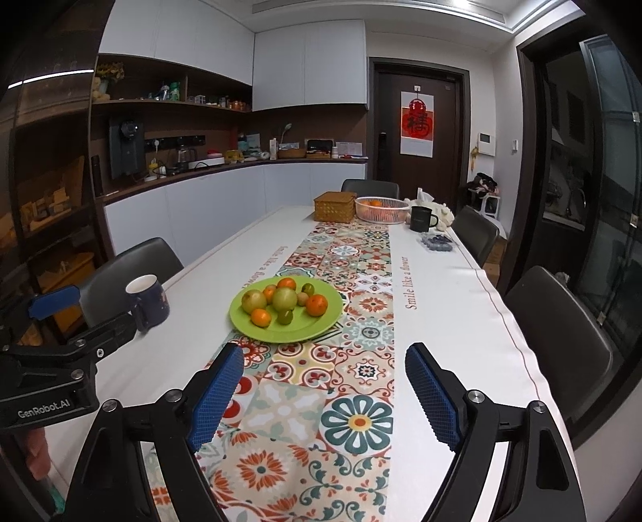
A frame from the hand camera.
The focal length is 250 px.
Looking through the camera, the spot at (456, 83) is about 5 feet away.
From where the picture was taken, the spot at (488, 267) is about 6 feet away.
Relative to the camera, the spot at (458, 109) sits at a depth of 6 feet.
The distance between the lens and the spot at (175, 113) is 4 feet.
The spot at (458, 109) lies at a distance from the spot at (417, 452) of about 9 feet.
The distance from the spot at (249, 315) to the spot at (393, 300) is 1 foot.
Between the spot at (393, 300) and the spot at (417, 452), the object deeper in the scene is the spot at (393, 300).
The Euclidean distance from the spot at (175, 113) to the spot at (456, 83) measures 8 feet.
